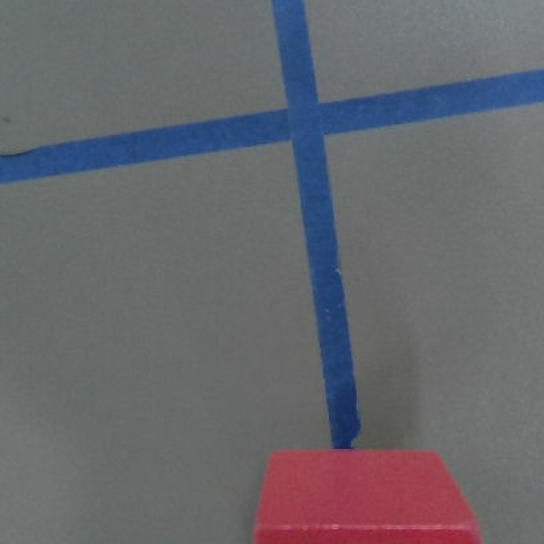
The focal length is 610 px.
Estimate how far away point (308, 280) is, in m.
0.197
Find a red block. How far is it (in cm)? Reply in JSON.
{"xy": [349, 519], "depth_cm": 13.2}
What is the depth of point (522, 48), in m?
0.188
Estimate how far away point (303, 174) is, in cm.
19.5
